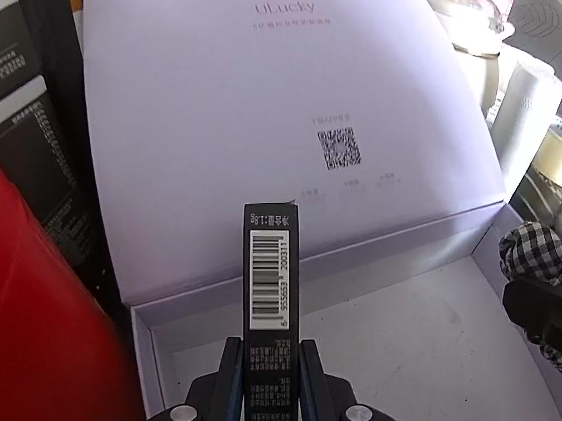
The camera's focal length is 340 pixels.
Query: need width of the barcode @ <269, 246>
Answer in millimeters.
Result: I'd put it at 12 mm.
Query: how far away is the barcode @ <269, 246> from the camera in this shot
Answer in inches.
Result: 4 in or so.
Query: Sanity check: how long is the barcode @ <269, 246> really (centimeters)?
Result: close to 3 cm
